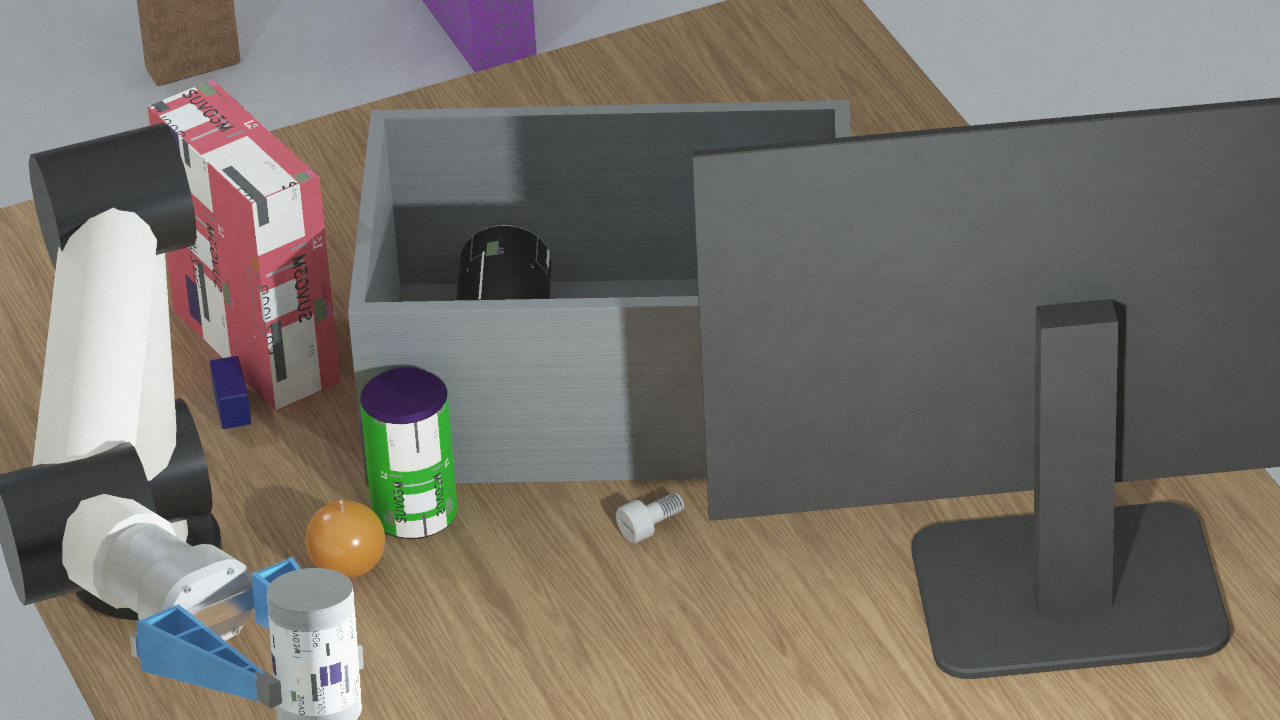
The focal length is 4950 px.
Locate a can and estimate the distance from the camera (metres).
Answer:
[409, 452], 3.723 metres

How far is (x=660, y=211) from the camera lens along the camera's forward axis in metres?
3.97

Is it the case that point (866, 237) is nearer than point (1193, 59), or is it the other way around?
point (866, 237)

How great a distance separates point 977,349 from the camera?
3.54 meters

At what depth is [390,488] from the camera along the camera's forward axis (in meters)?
3.75

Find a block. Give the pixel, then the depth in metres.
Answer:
[230, 392], 3.881 metres

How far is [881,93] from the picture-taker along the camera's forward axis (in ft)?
13.81

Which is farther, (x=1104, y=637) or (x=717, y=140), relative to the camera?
(x=717, y=140)

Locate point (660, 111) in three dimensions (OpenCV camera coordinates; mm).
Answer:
(16, -197, 3914)

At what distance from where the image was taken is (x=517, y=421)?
12.440ft

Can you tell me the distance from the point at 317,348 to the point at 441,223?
163mm

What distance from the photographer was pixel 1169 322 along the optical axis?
11.620ft

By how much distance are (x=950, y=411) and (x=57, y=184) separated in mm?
665

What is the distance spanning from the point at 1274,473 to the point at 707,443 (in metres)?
1.31

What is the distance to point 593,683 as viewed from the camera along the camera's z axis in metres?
3.65

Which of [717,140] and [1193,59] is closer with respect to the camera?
[717,140]

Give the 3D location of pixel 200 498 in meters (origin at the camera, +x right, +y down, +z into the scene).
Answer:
(-0.327, 0.103, 3.683)

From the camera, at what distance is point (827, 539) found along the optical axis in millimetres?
3761

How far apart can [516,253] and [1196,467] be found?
613 mm
